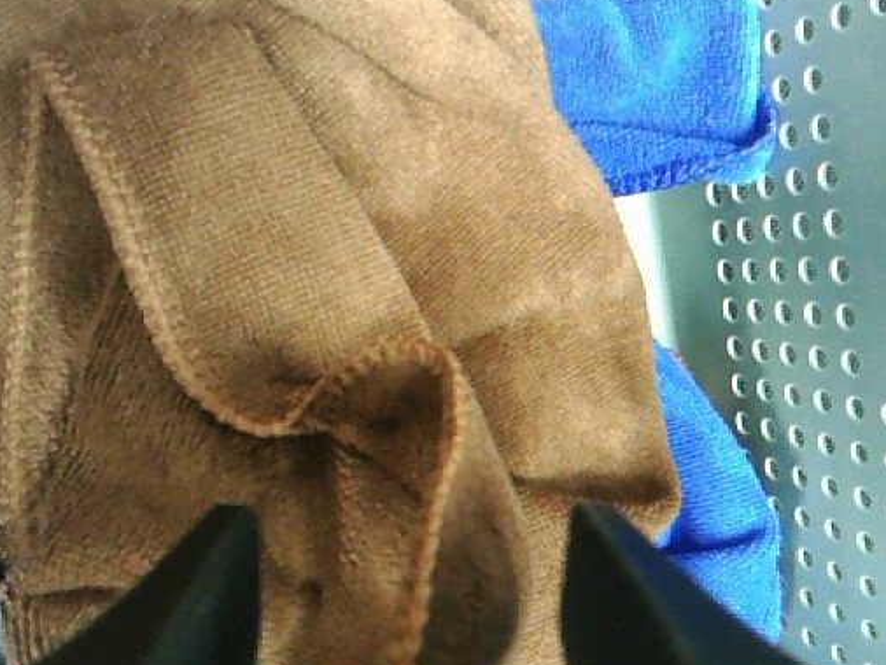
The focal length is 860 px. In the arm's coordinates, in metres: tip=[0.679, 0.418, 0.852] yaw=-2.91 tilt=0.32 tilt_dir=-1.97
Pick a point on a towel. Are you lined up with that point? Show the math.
Towel: at (295, 258)
Spot straight below the gripper: (410, 568)
Gap right in the image ≈ -0.015 m
Gap up in the image ≈ 0.042 m
Image right, in the arm's axes = (cos(yaw), sin(yaw)) = (cos(-2.91), sin(-2.91)) = (-0.973, -0.230)
Image up, in the arm's axes = (-sin(yaw), cos(yaw)) = (0.230, -0.973)
Move = gap right × image right + gap up × image up = -0.015 × (-0.973, -0.230) + 0.042 × (0.230, -0.973) = (0.024, -0.037) m
Target = tip + move = (0.679, 0.418) + (0.024, -0.037) = (0.703, 0.381) m
Length of the move = √(0.024² + (-0.037)²) = 0.044 m
Lined up (within 0.02 m)? 0.044 ≥ 0.02, so no
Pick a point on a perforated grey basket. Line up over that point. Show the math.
Perforated grey basket: at (853, 347)
Spot straight below the gripper: (410, 568)
Gap right in the image ≈ 0.107 m
Gap up in the image ≈ 0.025 m
Image right, in the arm's axes = (cos(yaw), sin(yaw)) = (cos(-2.91), sin(-2.91)) = (-0.973, -0.230)
Image up, in the arm's axes = (-sin(yaw), cos(yaw)) = (0.230, -0.973)
Move = gap right × image right + gap up × image up = 0.107 × (-0.973, -0.230) + 0.025 × (0.230, -0.973) = (-0.098, -0.049) m
Target = tip + move = (0.679, 0.418) + (-0.098, -0.049) = (0.581, 0.369) m
Length of the move = √((-0.098)² + (-0.049)²) = 0.110 m
Lined up before moving (within 0.02 m)? 0.110 ≥ 0.02, so no
